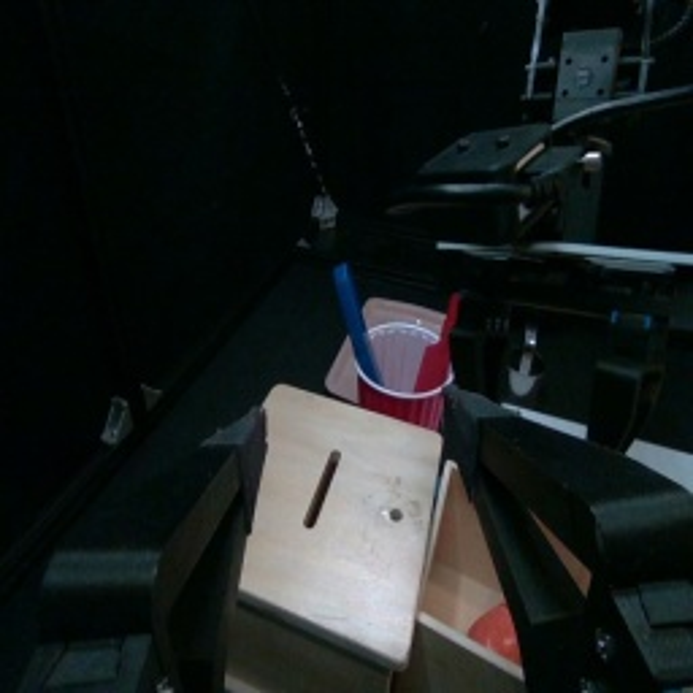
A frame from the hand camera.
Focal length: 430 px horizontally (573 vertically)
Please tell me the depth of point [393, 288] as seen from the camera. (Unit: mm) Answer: 750 millimeters
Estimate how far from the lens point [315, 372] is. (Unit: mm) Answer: 585 millimeters
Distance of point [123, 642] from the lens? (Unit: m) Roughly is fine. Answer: 0.07 meters
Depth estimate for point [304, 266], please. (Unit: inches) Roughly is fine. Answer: 31 inches
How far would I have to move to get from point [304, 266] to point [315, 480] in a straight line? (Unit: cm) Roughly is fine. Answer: 52 centimeters
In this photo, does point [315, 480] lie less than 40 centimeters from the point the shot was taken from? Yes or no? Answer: Yes
